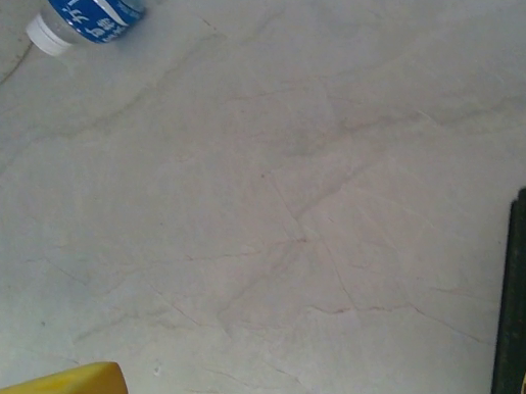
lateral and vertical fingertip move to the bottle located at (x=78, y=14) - left 19 cm, then up 9 cm
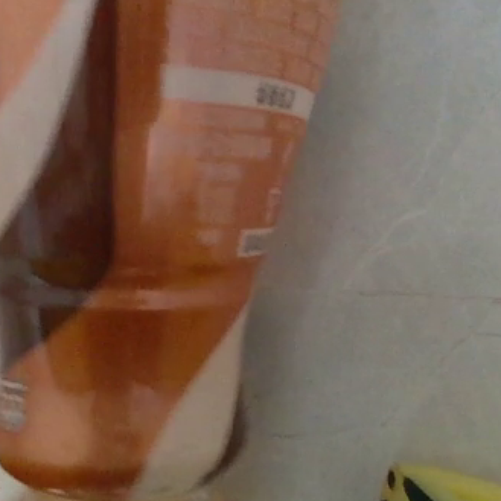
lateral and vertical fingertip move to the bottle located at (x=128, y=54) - left 1 cm, then up 6 cm
